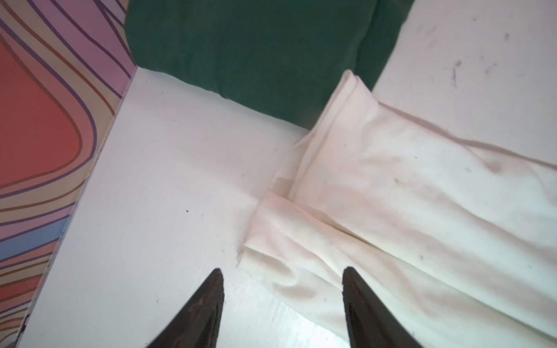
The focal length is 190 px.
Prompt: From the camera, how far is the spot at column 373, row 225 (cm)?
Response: 16.8

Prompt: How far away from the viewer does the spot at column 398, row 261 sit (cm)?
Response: 16.3

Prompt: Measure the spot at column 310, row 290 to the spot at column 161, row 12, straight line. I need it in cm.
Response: 26.3

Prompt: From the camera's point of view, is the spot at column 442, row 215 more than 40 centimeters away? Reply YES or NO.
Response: NO

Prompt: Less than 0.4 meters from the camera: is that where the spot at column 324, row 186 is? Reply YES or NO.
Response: YES

